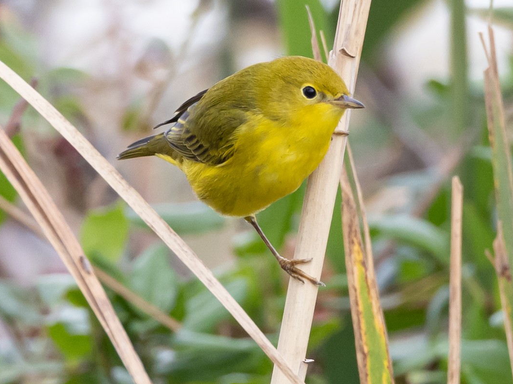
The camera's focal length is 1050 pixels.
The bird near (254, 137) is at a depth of 0.382 m.
